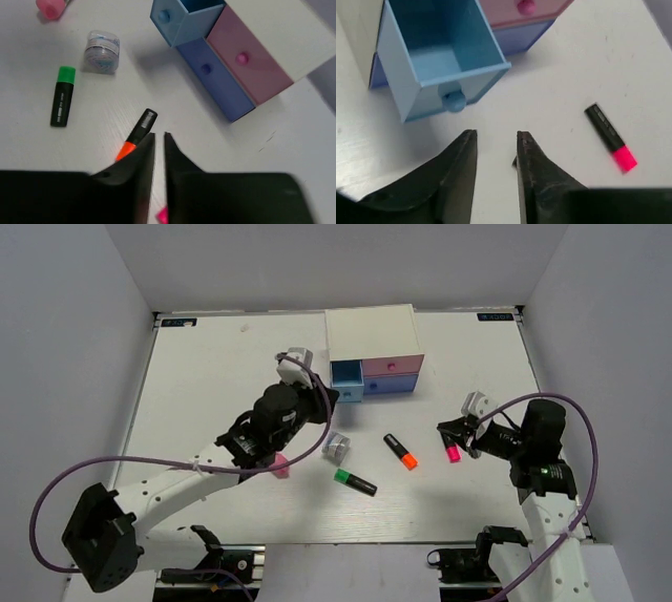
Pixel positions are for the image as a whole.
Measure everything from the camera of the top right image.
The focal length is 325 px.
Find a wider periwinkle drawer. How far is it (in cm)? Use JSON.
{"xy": [518, 36], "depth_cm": 40.9}
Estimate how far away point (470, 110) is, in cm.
39.6
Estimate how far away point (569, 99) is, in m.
0.472
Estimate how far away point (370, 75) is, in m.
0.332
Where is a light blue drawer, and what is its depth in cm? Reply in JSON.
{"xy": [437, 86], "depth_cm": 21.9}
